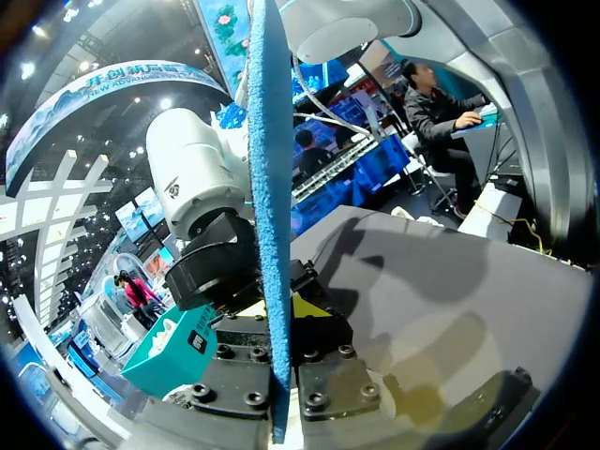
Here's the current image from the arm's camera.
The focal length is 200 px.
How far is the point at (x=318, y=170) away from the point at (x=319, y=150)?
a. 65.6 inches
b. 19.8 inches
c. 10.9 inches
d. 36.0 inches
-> c.
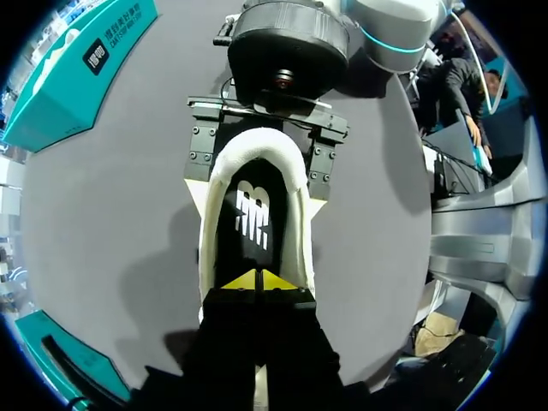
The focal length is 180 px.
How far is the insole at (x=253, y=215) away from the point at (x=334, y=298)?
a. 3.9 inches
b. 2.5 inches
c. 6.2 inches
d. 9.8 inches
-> c.
